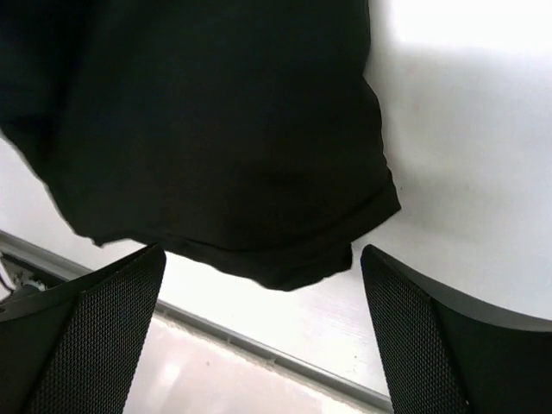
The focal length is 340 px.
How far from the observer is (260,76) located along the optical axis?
17.0 cm

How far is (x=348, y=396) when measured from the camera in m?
0.36

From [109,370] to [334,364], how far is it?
283 millimetres

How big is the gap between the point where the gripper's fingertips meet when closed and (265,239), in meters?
0.06

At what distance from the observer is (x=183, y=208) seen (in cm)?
23.7

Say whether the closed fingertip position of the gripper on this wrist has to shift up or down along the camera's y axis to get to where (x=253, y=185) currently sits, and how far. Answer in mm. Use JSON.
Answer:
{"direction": "up", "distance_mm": 32}

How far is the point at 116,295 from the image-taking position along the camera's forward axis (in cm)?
10.5

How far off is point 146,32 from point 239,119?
77 millimetres

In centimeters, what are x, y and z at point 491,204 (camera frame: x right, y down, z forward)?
(12.6, -0.4, 19.6)

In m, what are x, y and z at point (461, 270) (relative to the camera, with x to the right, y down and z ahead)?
(0.124, 0.039, 0.226)

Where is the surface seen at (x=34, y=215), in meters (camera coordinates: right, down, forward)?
(-0.321, 0.004, 0.443)

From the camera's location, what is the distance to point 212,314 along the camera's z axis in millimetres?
384

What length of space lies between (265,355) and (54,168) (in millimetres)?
286

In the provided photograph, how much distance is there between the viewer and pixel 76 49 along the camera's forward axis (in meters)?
0.22

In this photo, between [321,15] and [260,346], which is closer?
[321,15]

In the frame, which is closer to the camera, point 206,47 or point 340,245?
point 206,47

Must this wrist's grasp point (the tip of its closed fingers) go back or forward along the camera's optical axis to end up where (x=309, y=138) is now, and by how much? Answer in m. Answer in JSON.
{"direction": "forward", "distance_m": 0.027}

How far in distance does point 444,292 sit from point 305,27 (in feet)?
0.43

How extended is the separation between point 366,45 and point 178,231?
6.81 inches

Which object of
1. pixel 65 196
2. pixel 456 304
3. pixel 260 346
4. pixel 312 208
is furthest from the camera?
pixel 260 346

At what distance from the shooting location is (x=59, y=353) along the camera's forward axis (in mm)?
77

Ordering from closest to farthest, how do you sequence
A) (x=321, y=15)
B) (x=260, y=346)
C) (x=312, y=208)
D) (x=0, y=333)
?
1. (x=0, y=333)
2. (x=321, y=15)
3. (x=312, y=208)
4. (x=260, y=346)

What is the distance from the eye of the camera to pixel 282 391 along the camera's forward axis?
39.9cm

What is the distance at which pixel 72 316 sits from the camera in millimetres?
82

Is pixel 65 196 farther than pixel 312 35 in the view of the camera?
Yes

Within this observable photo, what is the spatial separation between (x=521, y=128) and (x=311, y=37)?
0.12 m

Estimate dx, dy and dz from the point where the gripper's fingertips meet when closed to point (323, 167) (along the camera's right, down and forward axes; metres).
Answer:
(0.031, -0.040, 0.033)
